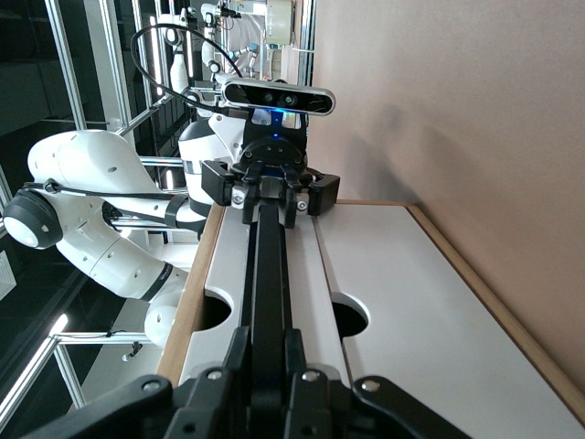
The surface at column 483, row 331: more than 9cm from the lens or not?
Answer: yep
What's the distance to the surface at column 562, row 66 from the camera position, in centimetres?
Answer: Maybe 18.9cm.
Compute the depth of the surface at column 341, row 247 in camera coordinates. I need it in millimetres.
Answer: About 279mm.
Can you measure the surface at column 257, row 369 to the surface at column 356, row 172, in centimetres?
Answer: It's about 49.6cm.
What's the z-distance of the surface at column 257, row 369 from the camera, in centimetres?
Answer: Close to 14.0cm.
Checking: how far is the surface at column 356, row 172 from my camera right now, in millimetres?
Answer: 600mm or so.
